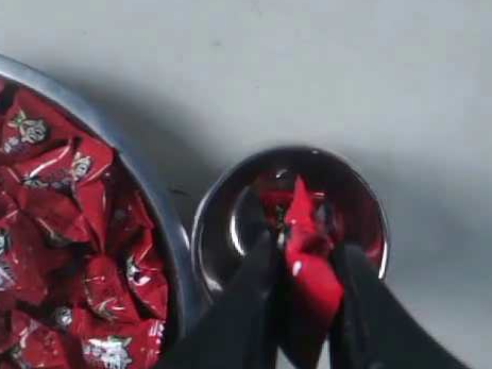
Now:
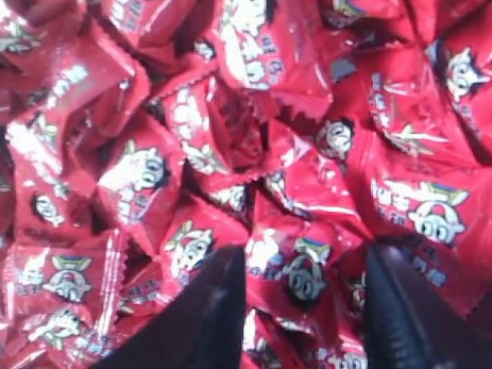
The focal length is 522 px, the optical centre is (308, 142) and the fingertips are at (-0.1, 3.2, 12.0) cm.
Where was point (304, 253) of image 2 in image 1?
out of view
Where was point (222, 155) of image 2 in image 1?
out of view
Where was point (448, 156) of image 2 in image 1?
[126, 317]
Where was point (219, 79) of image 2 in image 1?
out of view
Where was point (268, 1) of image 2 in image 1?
[6, 240]
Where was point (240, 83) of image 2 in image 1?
out of view
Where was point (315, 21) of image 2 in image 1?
[37, 248]
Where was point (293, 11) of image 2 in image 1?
[22, 244]
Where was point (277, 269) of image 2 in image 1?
out of view
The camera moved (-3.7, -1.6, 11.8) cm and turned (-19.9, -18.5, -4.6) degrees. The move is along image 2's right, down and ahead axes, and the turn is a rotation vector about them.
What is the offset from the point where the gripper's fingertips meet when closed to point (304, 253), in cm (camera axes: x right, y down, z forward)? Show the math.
Same point in image 1: out of view, so can't triangulate
Depth by eye: about 12.8 cm
Right of the camera = (x - centre x) * depth / focal length = (304 - 308) * 12.8 / 522 = -0.1 cm
Down from the camera = (y - centre y) * depth / focal length = (253 - 142) * 12.8 / 522 = 2.7 cm
Offset = (right, down, depth) - fingertips = (-0.1, 2.7, 12.8) - (-0.1, 3.2, 12.0) = (0.0, -0.5, 0.8) cm
If I closed now, would that point be between the fingertips? maybe
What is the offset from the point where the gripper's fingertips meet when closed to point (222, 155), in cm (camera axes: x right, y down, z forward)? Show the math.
Same point in image 1: out of view, so can't triangulate
Depth by eye: about 13.2 cm
Right of the camera = (x - centre x) * depth / focal length = (222 - 308) * 13.2 / 522 = -2.2 cm
Down from the camera = (y - centre y) * depth / focal length = (155 - 142) * 13.2 / 522 = 0.3 cm
Offset = (right, down, depth) - fingertips = (-2.2, 0.3, 13.2) - (-0.1, 3.2, 12.0) = (-2.1, -2.9, 1.2) cm
If I closed now, would that point be between the fingertips? no
